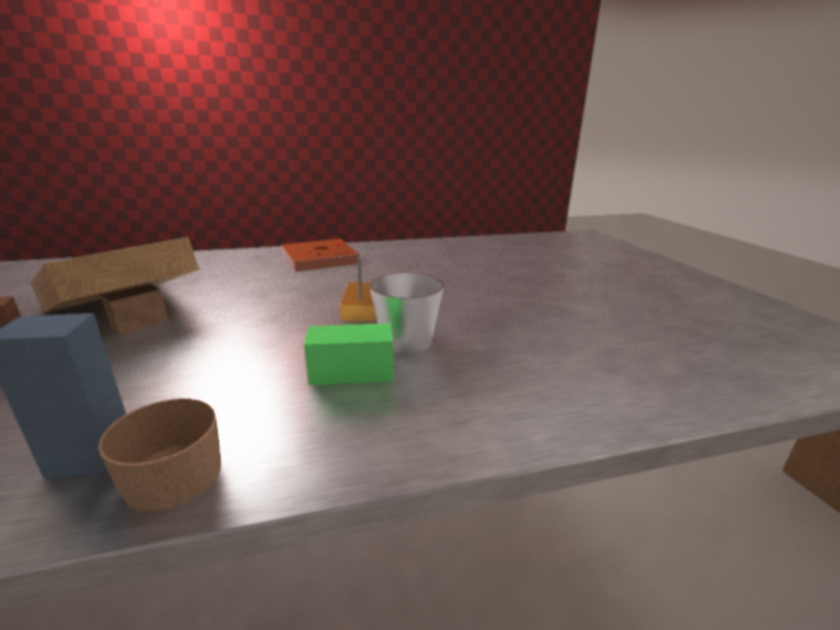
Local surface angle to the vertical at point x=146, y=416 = 2 deg
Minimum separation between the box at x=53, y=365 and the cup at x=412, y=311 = 25.0 cm
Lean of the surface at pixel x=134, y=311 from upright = 0 deg
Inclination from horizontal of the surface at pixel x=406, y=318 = 80 deg
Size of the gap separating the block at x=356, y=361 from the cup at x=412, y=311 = 1.2 cm
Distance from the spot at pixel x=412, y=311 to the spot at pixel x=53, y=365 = 30.8 cm
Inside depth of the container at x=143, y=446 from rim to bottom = 4.3 cm
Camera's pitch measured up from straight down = 65 deg
